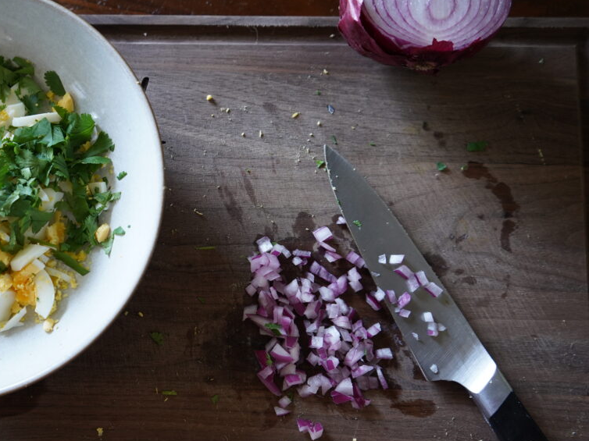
<question>Across, is the onion pile at (314,328) bigger than 20 cm? Answer in JSON.</question>
<answer>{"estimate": false}</answer>
<question>How long is the egg white piece at (35,119) please? Answer in cm. A rough figure will do. Answer in JSON.</question>
<answer>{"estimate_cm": 3}</answer>
